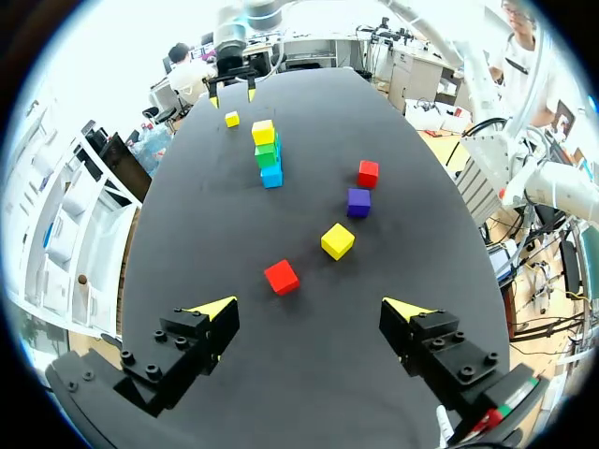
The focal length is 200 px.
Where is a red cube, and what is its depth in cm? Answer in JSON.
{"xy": [284, 281], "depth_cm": 22.0}
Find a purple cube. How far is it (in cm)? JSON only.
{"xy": [358, 196], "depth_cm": 26.9}
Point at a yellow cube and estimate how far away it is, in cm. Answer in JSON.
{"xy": [335, 242], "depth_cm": 23.9}
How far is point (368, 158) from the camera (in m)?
0.347
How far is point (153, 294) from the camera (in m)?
0.244
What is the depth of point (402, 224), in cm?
27.6
